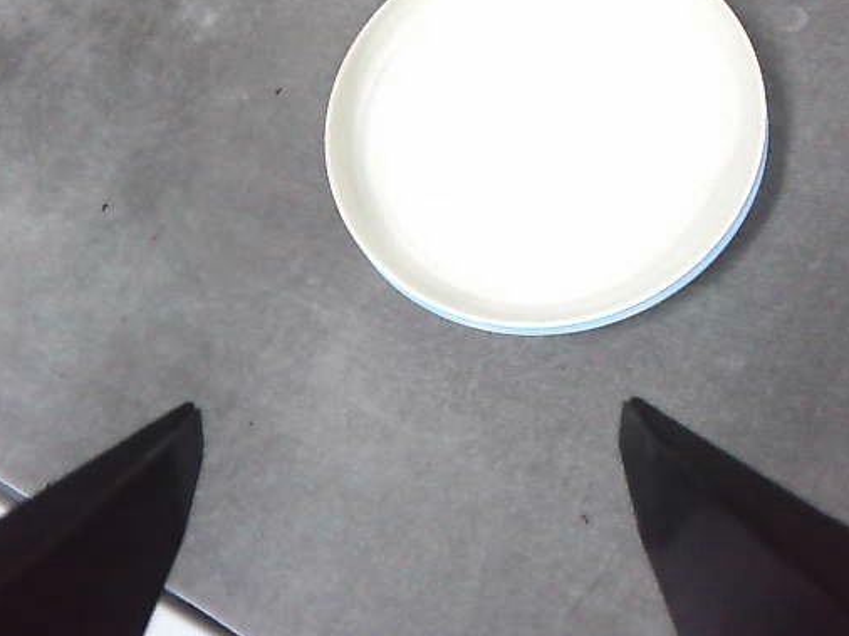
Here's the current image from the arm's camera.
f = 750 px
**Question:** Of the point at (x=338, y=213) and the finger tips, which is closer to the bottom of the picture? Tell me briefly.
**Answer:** The finger tips are nearer the bottom of the picture than the point at (x=338, y=213).

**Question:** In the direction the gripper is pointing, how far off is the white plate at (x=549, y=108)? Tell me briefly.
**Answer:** Estimated 28 cm.

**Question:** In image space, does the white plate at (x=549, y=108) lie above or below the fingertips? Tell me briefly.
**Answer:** The white plate at (x=549, y=108) appears above the fingertips in the photo.

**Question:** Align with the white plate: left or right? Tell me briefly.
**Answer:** Hmm, right.

